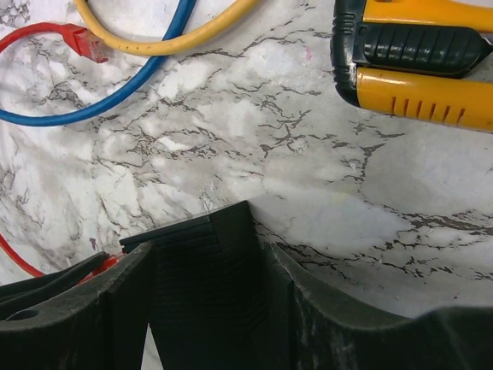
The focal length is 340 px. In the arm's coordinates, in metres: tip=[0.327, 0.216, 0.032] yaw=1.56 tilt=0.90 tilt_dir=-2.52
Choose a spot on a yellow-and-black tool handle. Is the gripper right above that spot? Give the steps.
Yellow-and-black tool handle: at (402, 53)
Going straight down, the gripper lands at: (209, 251)
Error right in the picture ≈ 0.073 m
Error up in the picture ≈ 0.071 m
Picture right, in the arm's axes = (cos(yaw), sin(yaw)) = (cos(1.56), sin(1.56)) = (0.011, 1.000)
Picture up, in the arm's axes = (-sin(yaw), cos(yaw)) = (-1.000, 0.011)
Move = error right × picture right + error up × picture up = 0.073 × (0.011, 1.000) + 0.071 × (-1.000, 0.011) = (-0.070, 0.074) m
New position = tip + move = (0.327, 0.216) + (-0.070, 0.074) = (0.257, 0.290) m
Length of the move = √((-0.070)² + 0.074²) = 0.102 m
Lined up (within 0.02 m)? 0.102 ≥ 0.02, so no
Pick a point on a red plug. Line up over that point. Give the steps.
Red plug: at (89, 46)
Going straight down, the gripper lands at: (209, 251)
Error right in the picture ≈ -0.082 m
Error up in the picture ≈ 0.100 m
Picture right, in the arm's axes = (cos(yaw), sin(yaw)) = (cos(1.56), sin(1.56)) = (0.011, 1.000)
Picture up, in the arm's axes = (-sin(yaw), cos(yaw)) = (-1.000, 0.011)
Move = error right × picture right + error up × picture up = -0.082 × (0.011, 1.000) + 0.100 × (-1.000, 0.011) = (-0.101, -0.081) m
New position = tip + move = (0.327, 0.216) + (-0.101, -0.081) = (0.226, 0.135) m
Length of the move = √((-0.101)² + (-0.081)²) = 0.129 m
Lined up already (within 0.02 m)? 0.129 ≥ 0.02, so no
